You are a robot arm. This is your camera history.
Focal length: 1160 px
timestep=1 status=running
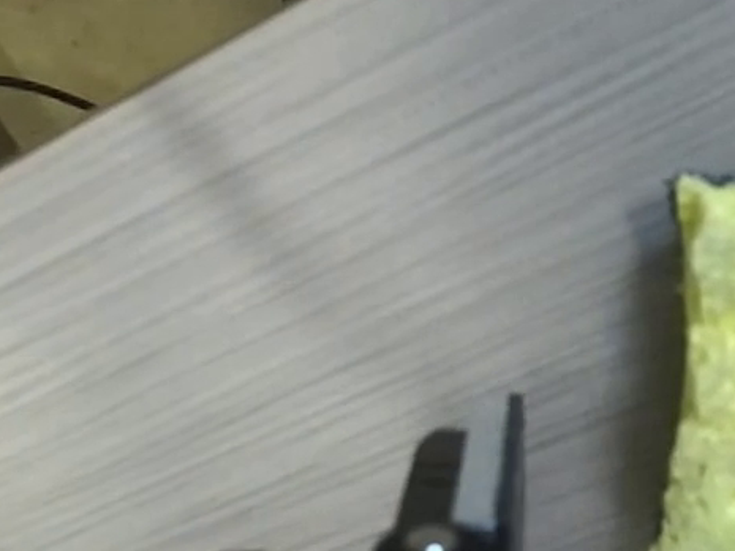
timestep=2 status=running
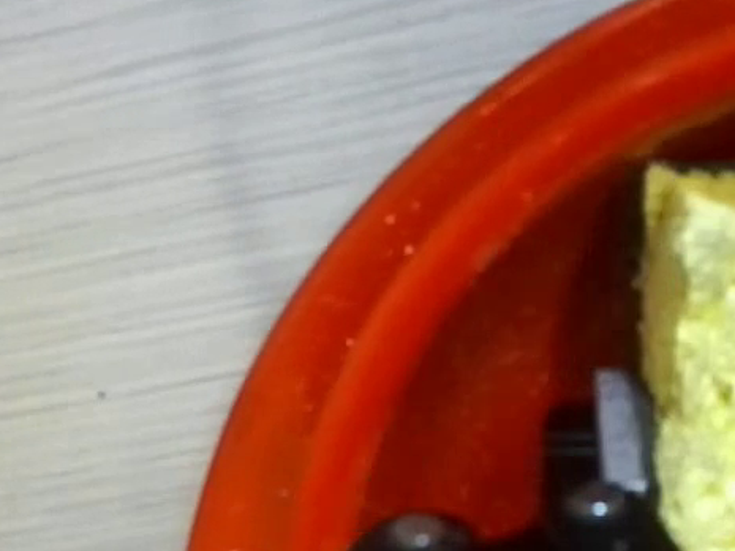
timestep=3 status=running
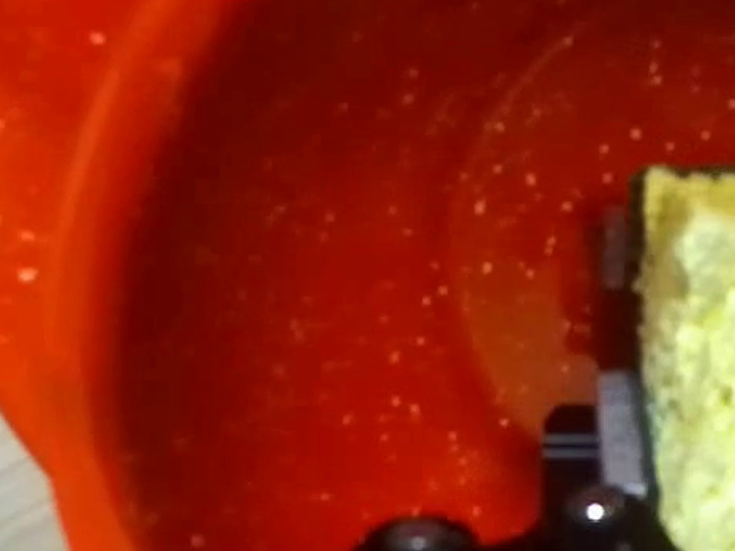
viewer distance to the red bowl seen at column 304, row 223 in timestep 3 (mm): 146
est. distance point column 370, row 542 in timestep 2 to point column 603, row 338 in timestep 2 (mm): 74
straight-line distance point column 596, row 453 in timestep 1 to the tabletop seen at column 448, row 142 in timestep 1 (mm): 55
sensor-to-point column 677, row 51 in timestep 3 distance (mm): 153
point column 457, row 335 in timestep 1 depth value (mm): 177
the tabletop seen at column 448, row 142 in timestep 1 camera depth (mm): 165
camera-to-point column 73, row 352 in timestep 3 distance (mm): 126
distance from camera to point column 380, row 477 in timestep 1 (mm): 192
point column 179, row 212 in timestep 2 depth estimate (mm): 207
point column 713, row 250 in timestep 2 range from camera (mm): 142
